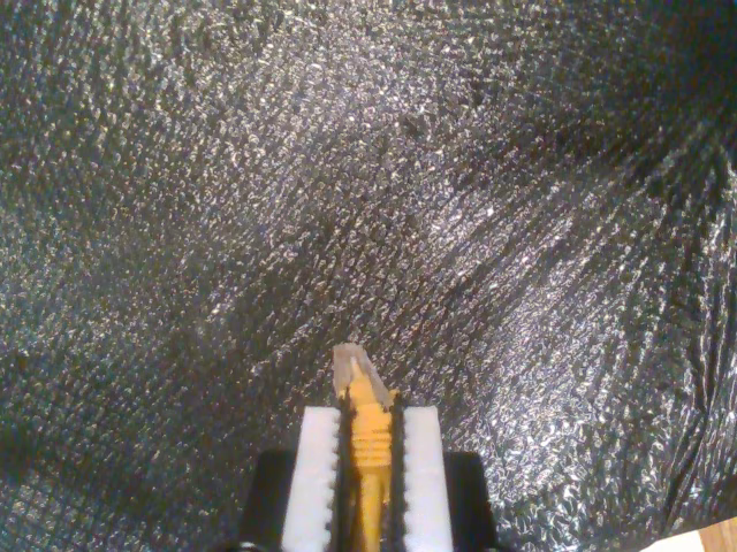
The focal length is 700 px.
**Estimate the distance between the camera and point [541, 453]. In millimetres, please.**
About 357mm.

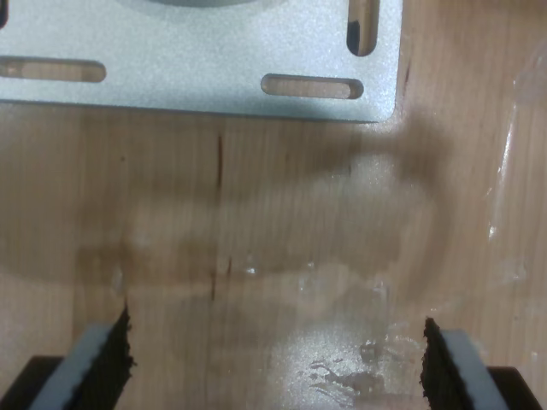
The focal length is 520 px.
**Estimate the distance between the camera and point [432, 145]. In millimetres, please.**
About 169mm.

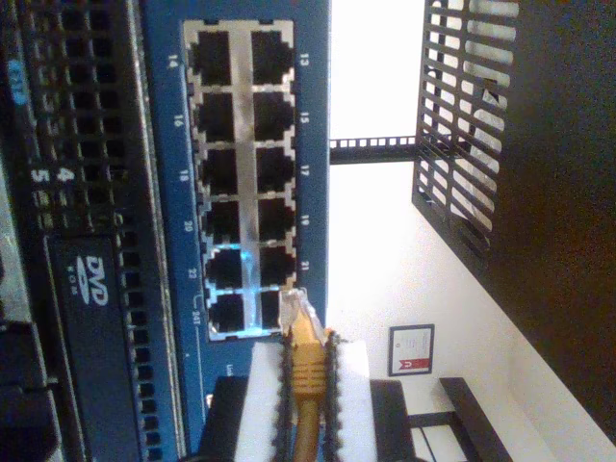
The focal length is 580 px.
**Estimate the distance between the camera and point [431, 159]. In millimetres, please.**
About 547mm.

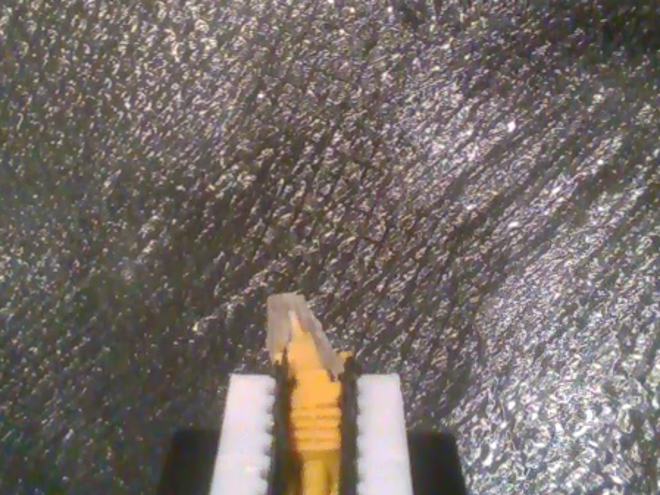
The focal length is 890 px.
**Estimate the distance between the camera and point [41, 319]. In millimetres, please.**
About 363mm.

